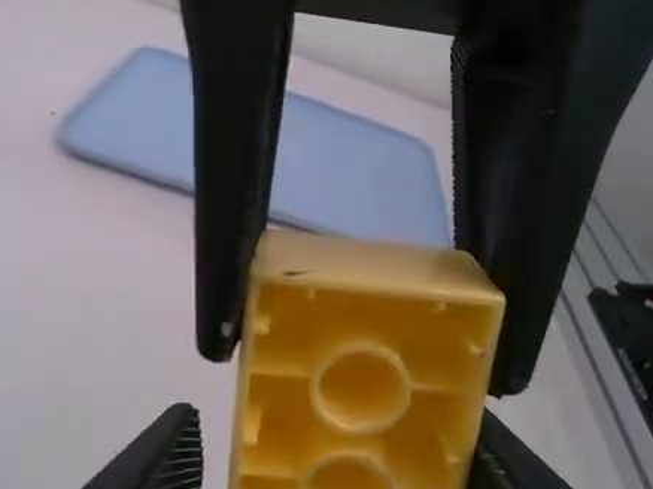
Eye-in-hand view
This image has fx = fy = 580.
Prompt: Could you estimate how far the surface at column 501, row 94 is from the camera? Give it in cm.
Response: 10.1 cm

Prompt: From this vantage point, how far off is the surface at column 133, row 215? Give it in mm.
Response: 457 mm

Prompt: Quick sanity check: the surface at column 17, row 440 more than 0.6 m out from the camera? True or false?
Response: false

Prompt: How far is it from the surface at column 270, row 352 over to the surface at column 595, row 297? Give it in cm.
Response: 53.5 cm

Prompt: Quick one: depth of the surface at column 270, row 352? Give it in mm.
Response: 75 mm

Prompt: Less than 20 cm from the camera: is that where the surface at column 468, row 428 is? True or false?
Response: true

